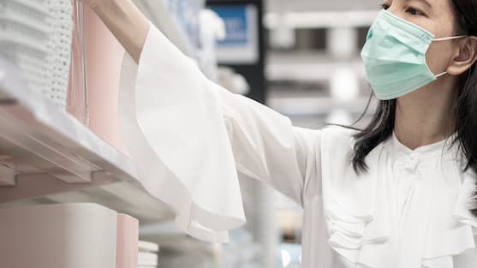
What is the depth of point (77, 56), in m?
1.770
